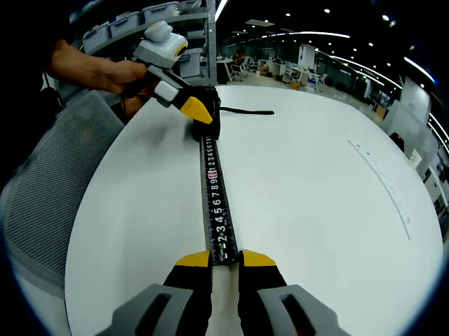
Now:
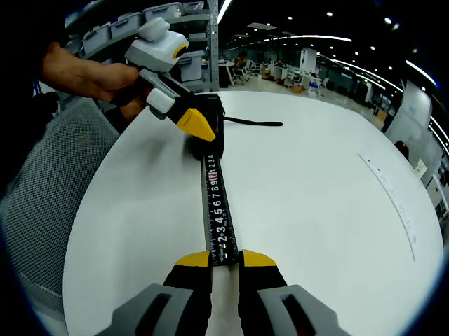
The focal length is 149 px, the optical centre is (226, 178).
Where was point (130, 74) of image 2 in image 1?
[140, 69]
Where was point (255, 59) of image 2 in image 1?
[253, 56]
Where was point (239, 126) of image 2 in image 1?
[235, 115]
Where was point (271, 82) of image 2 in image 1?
[269, 78]
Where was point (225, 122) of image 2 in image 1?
[222, 111]
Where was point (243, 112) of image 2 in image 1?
[239, 103]
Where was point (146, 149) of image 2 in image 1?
[151, 136]
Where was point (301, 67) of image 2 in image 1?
[299, 63]
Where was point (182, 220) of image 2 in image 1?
[184, 190]
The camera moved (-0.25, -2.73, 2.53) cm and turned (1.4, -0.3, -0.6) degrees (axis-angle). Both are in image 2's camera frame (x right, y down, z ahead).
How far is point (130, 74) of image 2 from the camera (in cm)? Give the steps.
Match in image 1: (140, 69)
Lens distortion: too large to triangulate
Depth: about 11.9 cm
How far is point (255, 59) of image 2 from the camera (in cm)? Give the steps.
Match in image 1: (253, 56)
Lens distortion: too large to triangulate
Depth: about 401.7 cm
